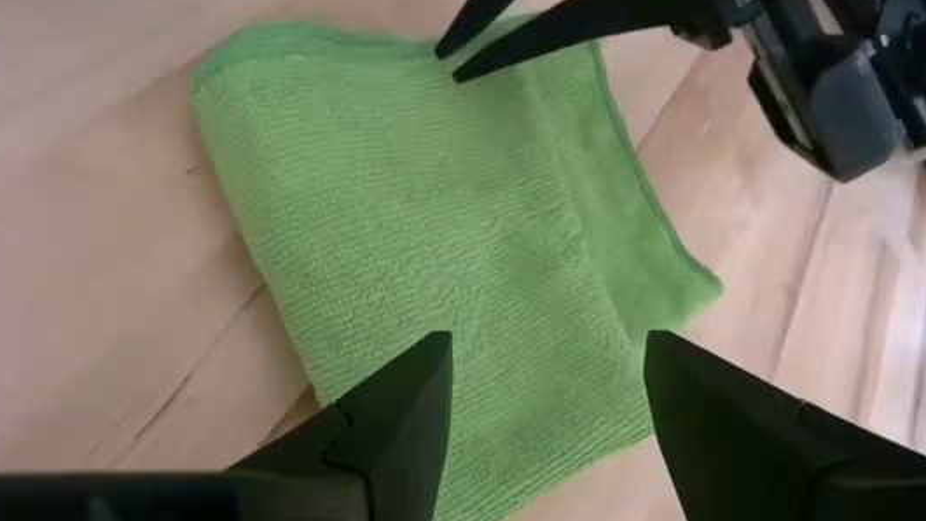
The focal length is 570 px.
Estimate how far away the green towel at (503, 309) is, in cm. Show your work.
Real size ≈ 15.4 cm
Edge pixels: (362, 35), (583, 465)
Size in pixels = √((583 - 362)² + (465 - 35)²) = 483 px
Distance from the camera = focal length × real size / size in pixels = 570 × 15.4 / 483 = 18.2 cm
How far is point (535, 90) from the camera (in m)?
0.231
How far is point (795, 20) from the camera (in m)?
0.155
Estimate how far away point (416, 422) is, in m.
0.076
